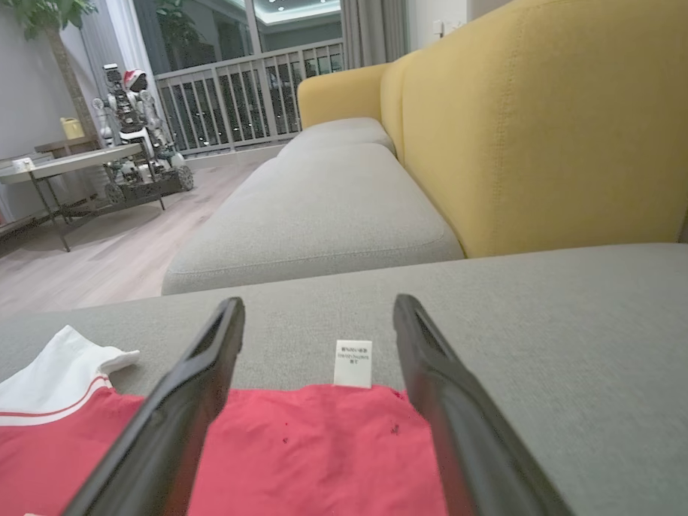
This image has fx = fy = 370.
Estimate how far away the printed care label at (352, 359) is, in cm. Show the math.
Physical span ≈ 3.1 cm
Edge pixels: (352, 386), (353, 340)
Span in pixels = √((353 - 352)² + (386 - 340)²) = 46 px
Depth = focal length · physical span / span in pixels = 370 · 3.1 / 46 = 24.9 cm
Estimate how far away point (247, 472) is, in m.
0.224
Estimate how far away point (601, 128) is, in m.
0.486
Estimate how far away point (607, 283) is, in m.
0.360
